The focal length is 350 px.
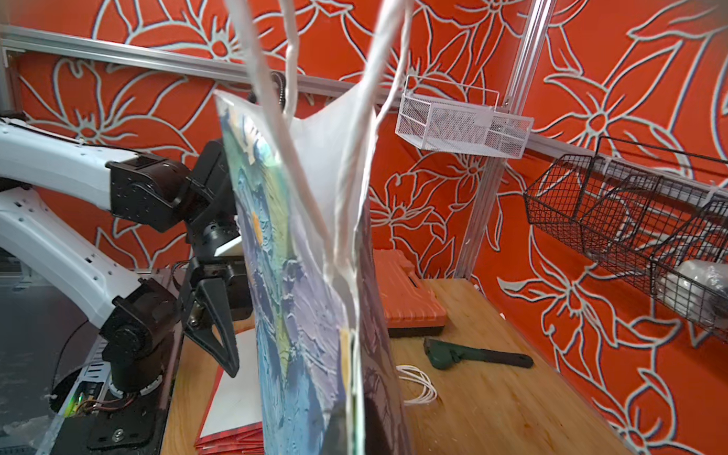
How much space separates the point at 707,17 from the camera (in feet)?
1.796

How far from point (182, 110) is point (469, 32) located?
0.637 meters

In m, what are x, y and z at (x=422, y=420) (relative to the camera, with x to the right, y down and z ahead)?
(0.092, 0.285, 0.569)

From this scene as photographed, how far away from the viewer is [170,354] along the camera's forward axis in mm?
585

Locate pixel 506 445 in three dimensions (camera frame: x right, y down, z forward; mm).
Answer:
(220, 314, 558)

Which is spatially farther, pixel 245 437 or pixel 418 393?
pixel 418 393

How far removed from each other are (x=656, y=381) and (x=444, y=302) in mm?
410

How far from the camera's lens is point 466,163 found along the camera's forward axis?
93.5 cm

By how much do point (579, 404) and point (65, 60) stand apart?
108.4 centimetres

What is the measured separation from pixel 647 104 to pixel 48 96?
41.46 inches

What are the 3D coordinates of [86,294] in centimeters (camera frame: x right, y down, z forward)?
(-35.9, 8.0, 44.5)

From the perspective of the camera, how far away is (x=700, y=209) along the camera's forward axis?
0.537 meters

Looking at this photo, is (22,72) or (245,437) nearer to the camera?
(245,437)

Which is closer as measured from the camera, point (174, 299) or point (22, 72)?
point (174, 299)

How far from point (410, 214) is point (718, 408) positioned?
635 millimetres

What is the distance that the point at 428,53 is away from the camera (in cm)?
78.5

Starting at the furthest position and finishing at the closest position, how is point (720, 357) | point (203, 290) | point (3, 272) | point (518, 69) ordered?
point (518, 69)
point (3, 272)
point (720, 357)
point (203, 290)

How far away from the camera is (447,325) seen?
80.8cm

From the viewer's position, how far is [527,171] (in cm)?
86.6

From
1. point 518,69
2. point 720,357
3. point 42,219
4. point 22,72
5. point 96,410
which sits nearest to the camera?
point 42,219

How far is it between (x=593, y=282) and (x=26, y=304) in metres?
1.060

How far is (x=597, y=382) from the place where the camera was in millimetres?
689

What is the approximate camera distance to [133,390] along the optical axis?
0.500 meters
